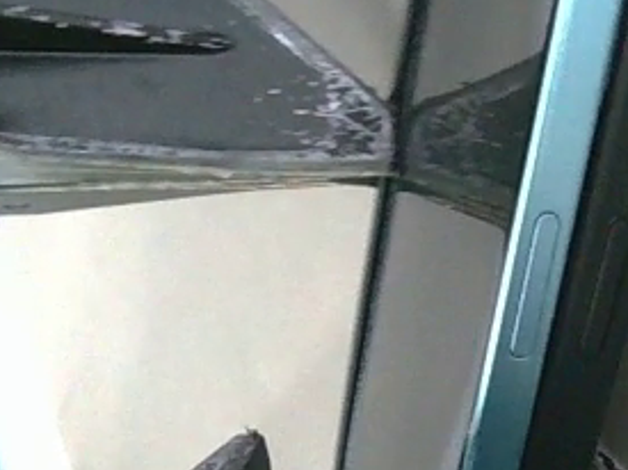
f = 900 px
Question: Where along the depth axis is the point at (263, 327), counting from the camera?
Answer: Approx. 0.230 m

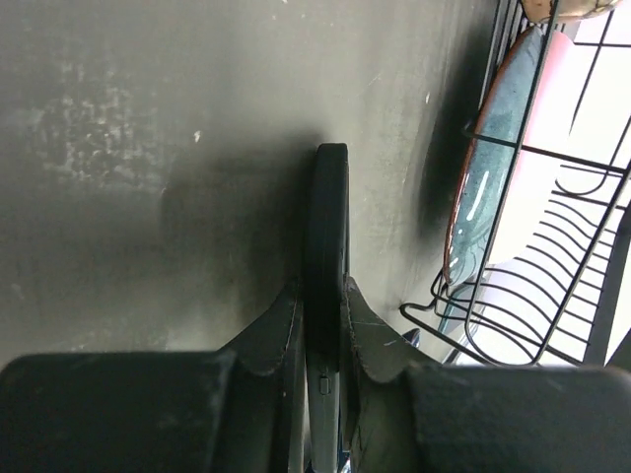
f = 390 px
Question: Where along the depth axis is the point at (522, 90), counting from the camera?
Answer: Approx. 0.243 m

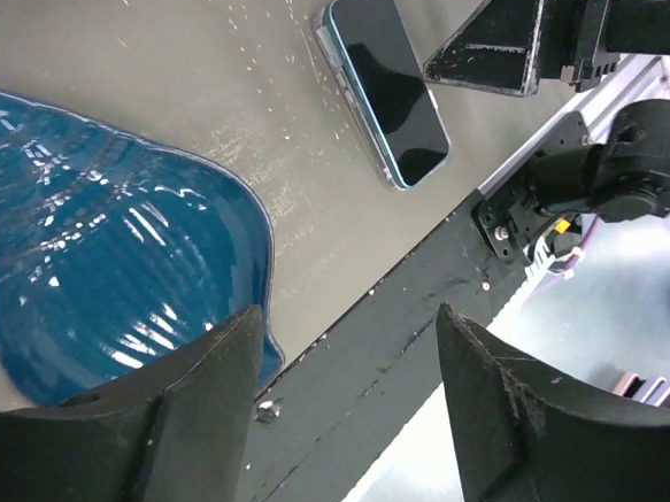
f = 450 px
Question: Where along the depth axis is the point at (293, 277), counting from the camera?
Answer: Approx. 0.329 m

